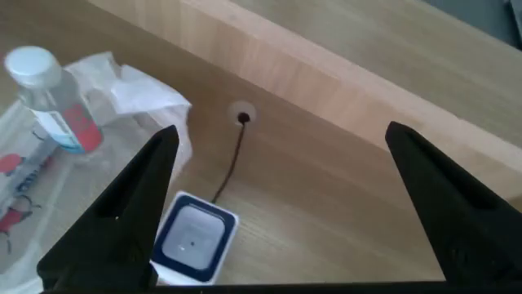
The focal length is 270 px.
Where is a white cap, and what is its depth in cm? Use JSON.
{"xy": [33, 66], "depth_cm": 25.5}
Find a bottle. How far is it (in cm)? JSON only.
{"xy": [50, 94], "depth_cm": 27.5}
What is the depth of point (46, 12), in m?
0.509
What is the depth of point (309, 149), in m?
0.514
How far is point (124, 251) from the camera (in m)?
0.072
